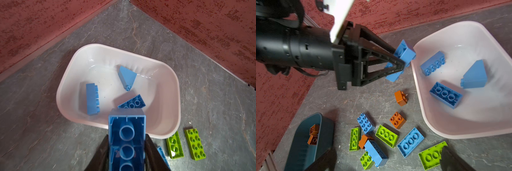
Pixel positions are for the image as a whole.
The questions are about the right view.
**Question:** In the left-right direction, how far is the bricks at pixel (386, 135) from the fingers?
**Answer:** 0.2 cm to the right, approximately.

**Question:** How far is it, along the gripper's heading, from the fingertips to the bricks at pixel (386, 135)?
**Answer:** The bricks at pixel (386, 135): 15.2 cm.

